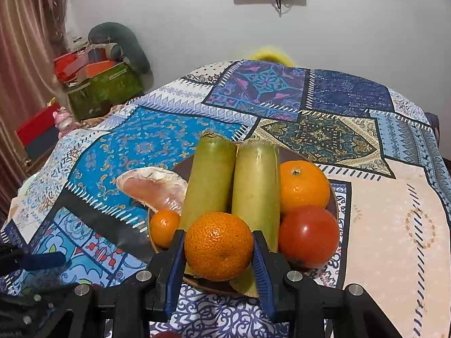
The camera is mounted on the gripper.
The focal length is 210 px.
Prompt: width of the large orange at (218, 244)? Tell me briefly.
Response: About 3.6 centimeters across.

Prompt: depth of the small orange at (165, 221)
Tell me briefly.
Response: About 17.2 centimeters.

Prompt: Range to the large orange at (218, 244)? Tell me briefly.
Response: 10.0 centimeters from the camera.

